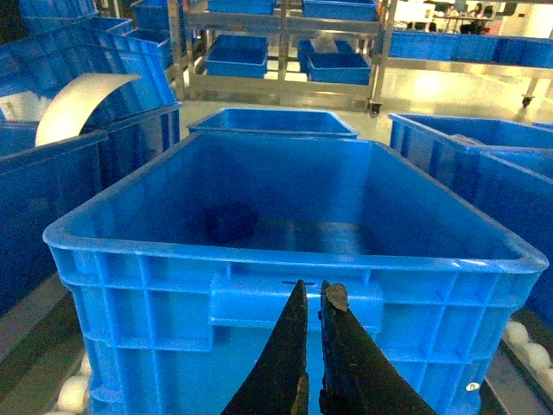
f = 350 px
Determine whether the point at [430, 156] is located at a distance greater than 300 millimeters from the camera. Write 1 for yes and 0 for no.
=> 1
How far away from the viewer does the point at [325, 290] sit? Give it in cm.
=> 9.0 centimeters
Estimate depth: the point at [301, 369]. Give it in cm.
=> 6.6 centimeters
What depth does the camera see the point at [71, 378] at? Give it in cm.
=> 31.1 centimeters
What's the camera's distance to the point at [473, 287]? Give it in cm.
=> 21.4 centimeters
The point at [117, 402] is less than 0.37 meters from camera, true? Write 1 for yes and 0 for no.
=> 1
